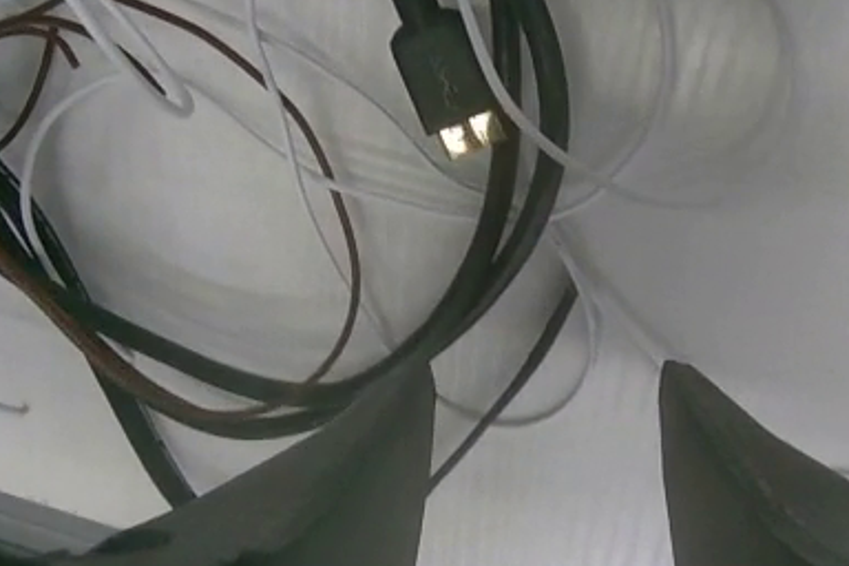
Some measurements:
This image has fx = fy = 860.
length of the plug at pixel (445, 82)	27 mm
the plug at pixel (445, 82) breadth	14 mm
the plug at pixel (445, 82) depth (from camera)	161 mm
